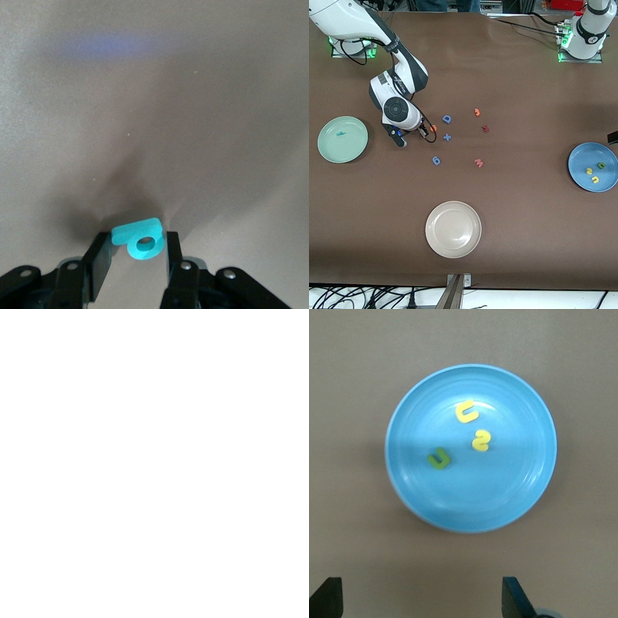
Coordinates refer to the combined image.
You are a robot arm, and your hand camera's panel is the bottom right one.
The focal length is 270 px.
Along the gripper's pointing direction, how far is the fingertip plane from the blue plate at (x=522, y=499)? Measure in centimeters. About 17.0 cm.
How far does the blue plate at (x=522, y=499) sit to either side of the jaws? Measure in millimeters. 111 mm to the right.
